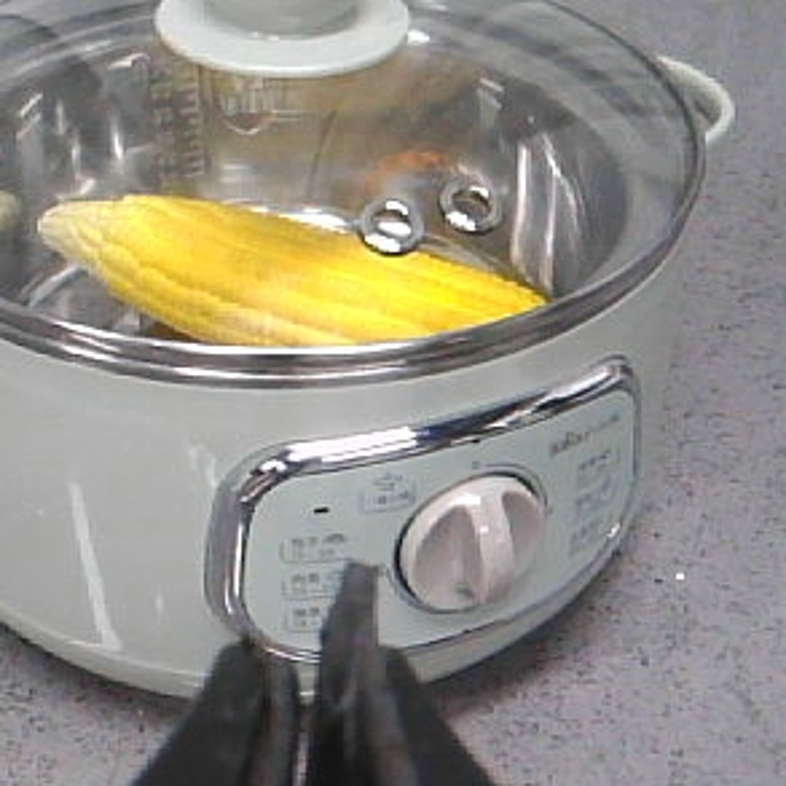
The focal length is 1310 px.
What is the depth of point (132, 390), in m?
0.297
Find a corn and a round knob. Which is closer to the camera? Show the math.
Corn: pixel (234, 274), depth ≈ 40.4 cm
Round knob: pixel (468, 548), depth ≈ 31.5 cm
Comparison: 31.5 < 40.4
Closer: round knob
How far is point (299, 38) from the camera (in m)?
0.342
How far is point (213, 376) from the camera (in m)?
0.292
